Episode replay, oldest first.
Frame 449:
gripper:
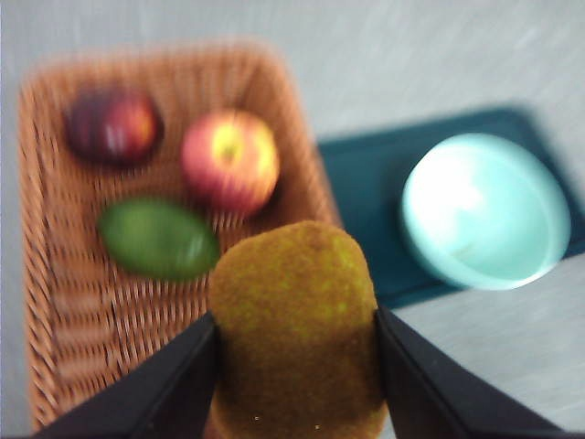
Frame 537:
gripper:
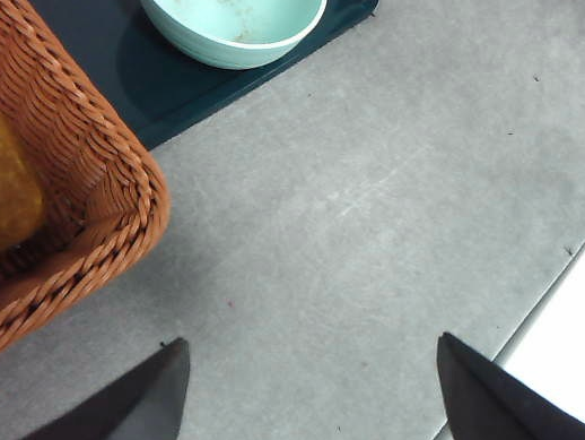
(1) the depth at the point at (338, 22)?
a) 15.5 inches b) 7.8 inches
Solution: a)
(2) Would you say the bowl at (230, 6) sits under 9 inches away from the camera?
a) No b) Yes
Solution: a)
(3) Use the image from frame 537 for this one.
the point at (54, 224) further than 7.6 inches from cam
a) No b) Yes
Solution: b)
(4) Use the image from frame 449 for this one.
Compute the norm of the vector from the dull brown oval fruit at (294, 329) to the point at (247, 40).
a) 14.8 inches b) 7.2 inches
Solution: a)
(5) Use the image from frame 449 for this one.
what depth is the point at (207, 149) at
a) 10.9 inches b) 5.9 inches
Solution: a)
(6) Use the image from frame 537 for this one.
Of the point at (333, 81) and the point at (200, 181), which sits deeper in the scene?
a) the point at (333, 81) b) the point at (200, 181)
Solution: a)
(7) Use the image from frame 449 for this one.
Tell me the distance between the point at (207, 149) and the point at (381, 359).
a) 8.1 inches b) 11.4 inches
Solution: a)
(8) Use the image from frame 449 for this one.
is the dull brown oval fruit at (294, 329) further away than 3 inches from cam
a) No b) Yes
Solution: b)
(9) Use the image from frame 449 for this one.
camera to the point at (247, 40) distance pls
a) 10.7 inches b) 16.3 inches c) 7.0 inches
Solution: b)
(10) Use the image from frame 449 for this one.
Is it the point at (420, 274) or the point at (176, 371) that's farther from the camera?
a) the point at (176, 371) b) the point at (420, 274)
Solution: b)
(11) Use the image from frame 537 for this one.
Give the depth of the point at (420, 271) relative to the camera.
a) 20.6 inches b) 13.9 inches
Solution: b)
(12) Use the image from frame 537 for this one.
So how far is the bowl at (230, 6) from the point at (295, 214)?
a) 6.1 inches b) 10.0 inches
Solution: a)
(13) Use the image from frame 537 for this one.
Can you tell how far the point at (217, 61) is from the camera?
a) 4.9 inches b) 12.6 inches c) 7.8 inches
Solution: b)
